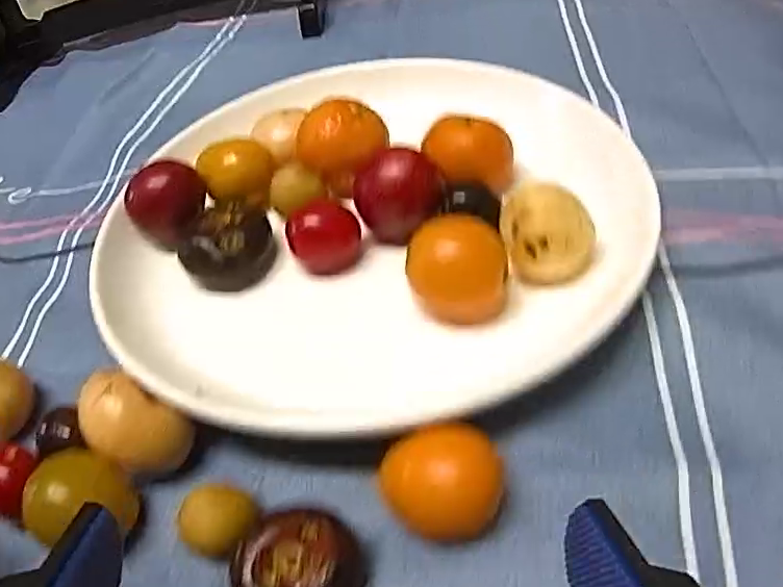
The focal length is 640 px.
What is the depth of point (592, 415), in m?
0.214
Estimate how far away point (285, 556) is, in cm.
18.4
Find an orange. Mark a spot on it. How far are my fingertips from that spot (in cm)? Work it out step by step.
Where the fingertips would meet: at (354, 515), depth ≈ 12.9 cm
Orange: at (439, 478), depth ≈ 18.2 cm
Ahead = object depth − fingertip depth = 18.2 − 12.9 = 5.3 cm
Right of the fingertips ≈ 2.5 cm
Down from the fingertips ≈ 0.4 cm
Straight-line distance = √(ahead² + right² + down²) = √(5.3² + 2.5² + 0.4²) = 5.9 cm
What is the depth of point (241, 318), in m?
0.275
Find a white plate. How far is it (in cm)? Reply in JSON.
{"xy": [301, 356], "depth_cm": 25.6}
